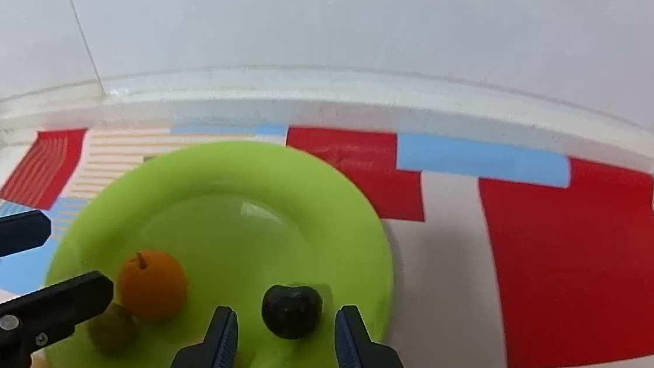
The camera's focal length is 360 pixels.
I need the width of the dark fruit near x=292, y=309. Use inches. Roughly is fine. Roughly 1 in.
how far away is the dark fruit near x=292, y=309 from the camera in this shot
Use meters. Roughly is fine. It's roughly 0.17 m from the lens.
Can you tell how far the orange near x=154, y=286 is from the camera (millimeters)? I'd estimate 174 mm.
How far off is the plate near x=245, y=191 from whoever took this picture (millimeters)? Roughly 249 mm from the viewpoint.
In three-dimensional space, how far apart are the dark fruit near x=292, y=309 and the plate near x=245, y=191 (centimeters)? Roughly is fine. It's about 11 cm.
